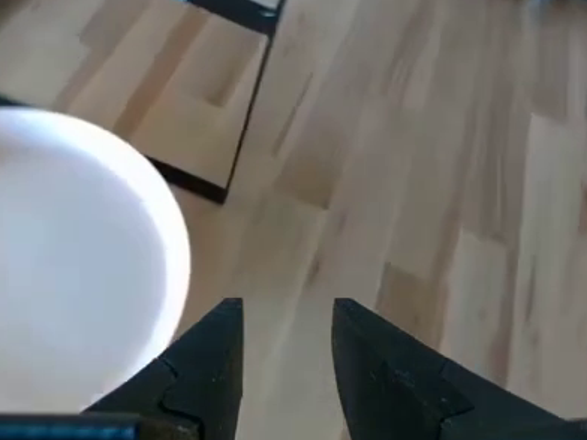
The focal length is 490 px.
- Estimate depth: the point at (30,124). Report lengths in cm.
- Roughly 26.8 cm
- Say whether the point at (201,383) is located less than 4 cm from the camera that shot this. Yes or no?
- No
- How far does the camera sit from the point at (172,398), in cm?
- Roughly 6.1 cm
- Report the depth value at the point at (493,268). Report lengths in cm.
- Roughly 33.2 cm
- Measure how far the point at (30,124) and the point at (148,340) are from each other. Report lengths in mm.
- Roughly 143 mm
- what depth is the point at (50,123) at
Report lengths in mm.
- Roughly 270 mm
